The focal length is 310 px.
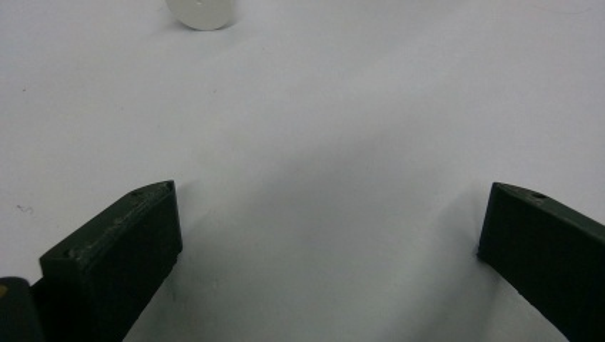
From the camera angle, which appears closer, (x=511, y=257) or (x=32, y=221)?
(x=511, y=257)

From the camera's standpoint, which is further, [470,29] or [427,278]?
[470,29]

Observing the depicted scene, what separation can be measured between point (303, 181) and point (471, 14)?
0.123m

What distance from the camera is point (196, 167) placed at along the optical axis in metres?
0.113

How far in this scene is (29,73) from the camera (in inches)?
5.34

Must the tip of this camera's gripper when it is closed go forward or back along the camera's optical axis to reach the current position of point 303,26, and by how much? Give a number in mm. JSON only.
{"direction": "forward", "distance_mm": 35}

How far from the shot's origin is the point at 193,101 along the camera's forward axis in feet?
0.418

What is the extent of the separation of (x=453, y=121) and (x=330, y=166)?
0.053 metres

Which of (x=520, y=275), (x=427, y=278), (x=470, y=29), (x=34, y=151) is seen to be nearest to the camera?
(x=520, y=275)

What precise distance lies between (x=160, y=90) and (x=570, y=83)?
17.4 centimetres

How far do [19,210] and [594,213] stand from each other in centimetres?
19.7

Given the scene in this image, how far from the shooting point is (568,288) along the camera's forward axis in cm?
6.3

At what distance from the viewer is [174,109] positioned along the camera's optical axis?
12.6 centimetres

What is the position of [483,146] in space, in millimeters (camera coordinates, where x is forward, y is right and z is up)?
(116, 69, 9)

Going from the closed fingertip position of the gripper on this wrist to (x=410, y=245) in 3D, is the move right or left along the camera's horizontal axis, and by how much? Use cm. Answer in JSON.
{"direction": "right", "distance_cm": 2.5}

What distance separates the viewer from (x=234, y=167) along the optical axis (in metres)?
0.113

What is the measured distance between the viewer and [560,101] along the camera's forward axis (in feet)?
0.412

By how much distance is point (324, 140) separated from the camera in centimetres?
11.8

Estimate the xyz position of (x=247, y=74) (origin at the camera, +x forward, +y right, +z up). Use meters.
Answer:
(0.134, -0.023, 0.041)

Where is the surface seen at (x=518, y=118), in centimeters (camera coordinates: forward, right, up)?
(12.2, 8.7, 2.0)

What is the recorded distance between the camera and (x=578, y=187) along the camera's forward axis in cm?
10.8

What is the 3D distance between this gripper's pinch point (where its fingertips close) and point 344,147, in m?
0.017

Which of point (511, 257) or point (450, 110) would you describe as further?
point (450, 110)

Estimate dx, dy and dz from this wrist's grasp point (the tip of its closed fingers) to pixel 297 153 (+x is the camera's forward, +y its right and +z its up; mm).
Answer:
(3, -12, 13)

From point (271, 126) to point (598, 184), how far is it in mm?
120

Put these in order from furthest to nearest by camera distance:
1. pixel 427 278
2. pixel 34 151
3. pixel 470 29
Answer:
pixel 470 29 → pixel 34 151 → pixel 427 278

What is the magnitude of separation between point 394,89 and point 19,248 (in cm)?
14.7
